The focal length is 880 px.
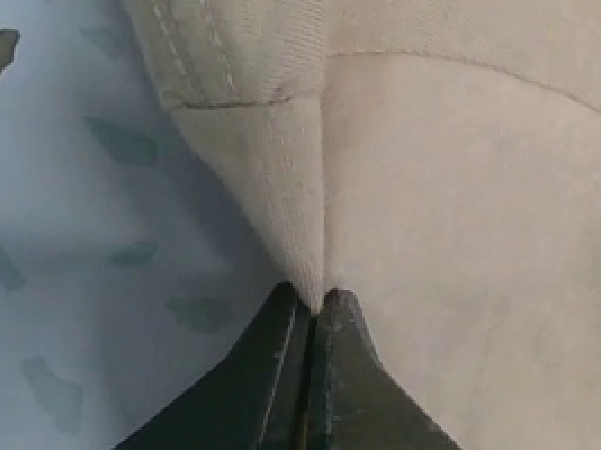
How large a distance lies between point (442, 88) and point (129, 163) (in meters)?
0.068

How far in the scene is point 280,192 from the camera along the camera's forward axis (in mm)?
149

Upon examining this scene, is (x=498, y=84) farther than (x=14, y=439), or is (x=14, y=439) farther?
(x=498, y=84)

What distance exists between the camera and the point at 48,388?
169 millimetres

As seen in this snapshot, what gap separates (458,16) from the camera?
0.594 feet

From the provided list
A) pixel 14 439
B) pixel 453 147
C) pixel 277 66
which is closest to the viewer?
pixel 277 66

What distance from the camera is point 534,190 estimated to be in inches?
7.95

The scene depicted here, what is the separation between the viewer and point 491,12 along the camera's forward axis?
18.4 cm

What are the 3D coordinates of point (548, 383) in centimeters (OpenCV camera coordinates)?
(6.3, 4.0, 22.3)

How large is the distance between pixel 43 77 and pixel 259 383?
77 mm

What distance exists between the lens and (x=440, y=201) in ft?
0.628

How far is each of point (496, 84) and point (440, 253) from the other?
0.039 meters

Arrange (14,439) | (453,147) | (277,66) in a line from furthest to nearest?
(453,147) > (14,439) > (277,66)

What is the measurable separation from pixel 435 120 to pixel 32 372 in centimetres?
9.4

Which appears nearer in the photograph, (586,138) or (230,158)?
(230,158)

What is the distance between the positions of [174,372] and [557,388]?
0.103m

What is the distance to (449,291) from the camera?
200 mm

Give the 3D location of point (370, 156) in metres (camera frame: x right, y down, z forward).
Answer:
(0.015, -0.014, 0.181)

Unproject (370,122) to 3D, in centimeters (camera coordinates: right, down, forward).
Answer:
(1.4, -2.1, 17.9)

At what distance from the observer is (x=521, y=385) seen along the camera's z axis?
0.721 ft

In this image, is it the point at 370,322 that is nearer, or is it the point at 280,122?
the point at 280,122

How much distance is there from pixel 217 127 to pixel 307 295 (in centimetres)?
3.3

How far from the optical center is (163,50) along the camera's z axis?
14.5cm
